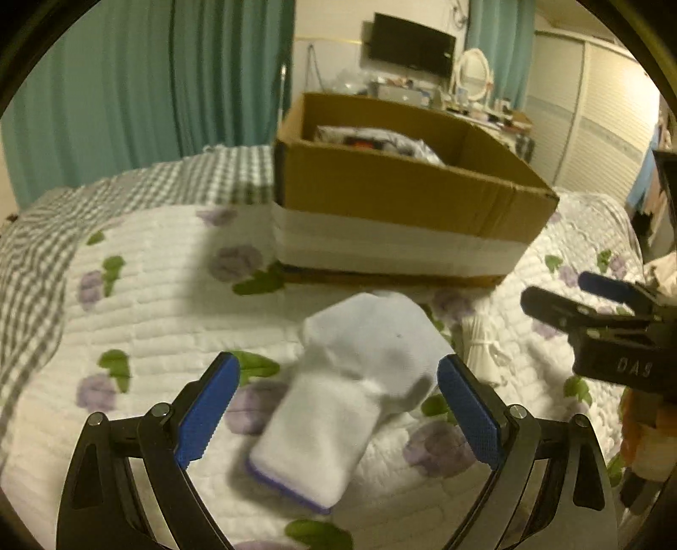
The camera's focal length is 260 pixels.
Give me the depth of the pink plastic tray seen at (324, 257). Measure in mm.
I can't spot any pink plastic tray.
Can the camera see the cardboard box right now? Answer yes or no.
yes
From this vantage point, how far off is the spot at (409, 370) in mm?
115 millimetres
